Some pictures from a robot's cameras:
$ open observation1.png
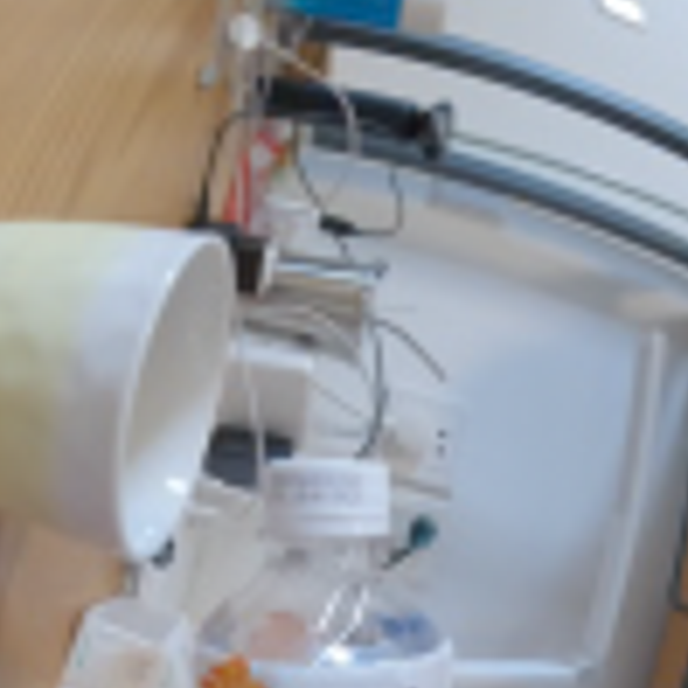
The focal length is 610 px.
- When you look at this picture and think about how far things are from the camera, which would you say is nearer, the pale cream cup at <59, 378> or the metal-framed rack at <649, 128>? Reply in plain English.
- The pale cream cup is nearer.
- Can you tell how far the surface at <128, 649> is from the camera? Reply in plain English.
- It's 29.2 centimeters away.
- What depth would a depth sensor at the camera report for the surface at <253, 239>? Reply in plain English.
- I'd say 38.2 centimeters.
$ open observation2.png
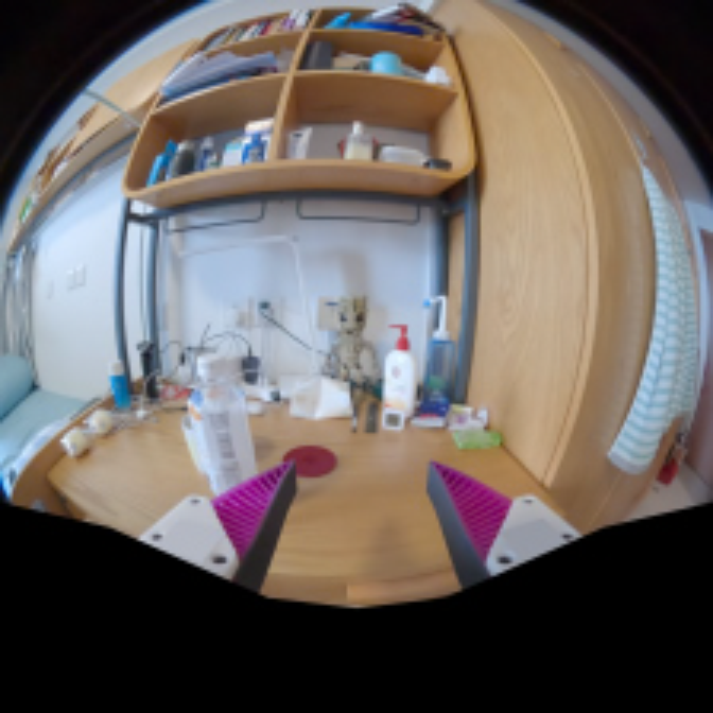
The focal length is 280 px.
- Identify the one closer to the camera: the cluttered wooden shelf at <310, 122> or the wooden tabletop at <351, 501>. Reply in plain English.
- The wooden tabletop is nearer the lens.
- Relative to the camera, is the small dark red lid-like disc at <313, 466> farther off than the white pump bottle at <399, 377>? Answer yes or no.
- No
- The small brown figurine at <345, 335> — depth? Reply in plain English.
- It's about 63.1 centimeters away.
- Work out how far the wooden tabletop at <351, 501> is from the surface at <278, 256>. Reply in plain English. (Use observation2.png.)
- It's about 62.2 centimeters.
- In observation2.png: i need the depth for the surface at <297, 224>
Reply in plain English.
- I'd estimate 68.3 centimeters.
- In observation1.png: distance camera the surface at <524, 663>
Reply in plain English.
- It's about 46.0 centimeters away.
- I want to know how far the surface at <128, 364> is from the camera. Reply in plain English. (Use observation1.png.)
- Around 11.5 centimeters.
